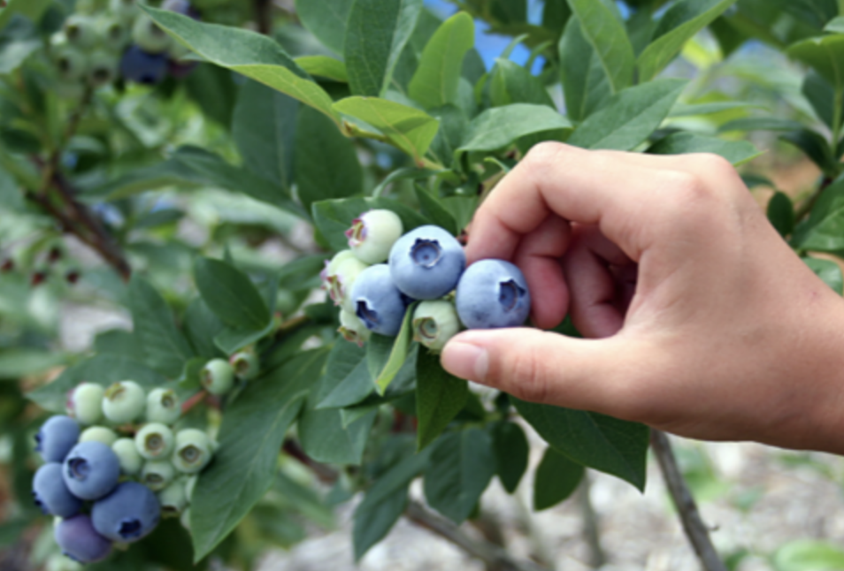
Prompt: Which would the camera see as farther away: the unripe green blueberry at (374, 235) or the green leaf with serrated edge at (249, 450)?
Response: The green leaf with serrated edge

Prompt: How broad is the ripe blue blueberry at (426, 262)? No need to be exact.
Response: 17 millimetres

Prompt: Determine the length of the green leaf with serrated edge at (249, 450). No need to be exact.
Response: 67 millimetres

